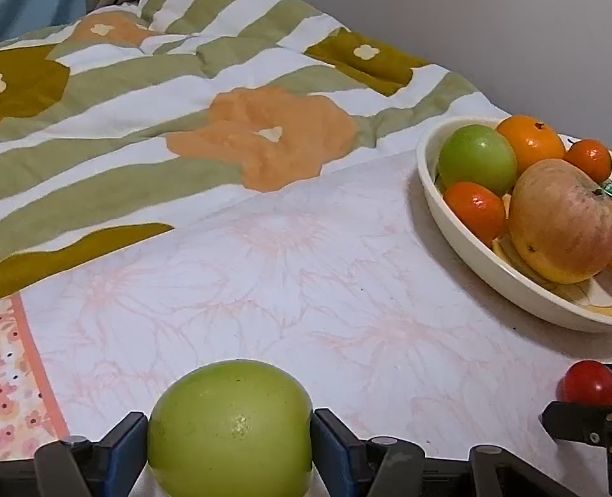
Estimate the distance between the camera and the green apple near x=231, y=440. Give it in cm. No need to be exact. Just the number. 12
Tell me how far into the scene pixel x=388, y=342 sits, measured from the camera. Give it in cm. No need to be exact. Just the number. 23
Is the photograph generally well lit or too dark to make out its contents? Generally well lit
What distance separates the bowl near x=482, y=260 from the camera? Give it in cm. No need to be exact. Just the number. 24
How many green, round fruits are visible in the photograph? Two
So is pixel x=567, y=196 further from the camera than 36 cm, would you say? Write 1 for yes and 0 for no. 0
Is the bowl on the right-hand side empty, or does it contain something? The bowl contains several pieces of fruit.
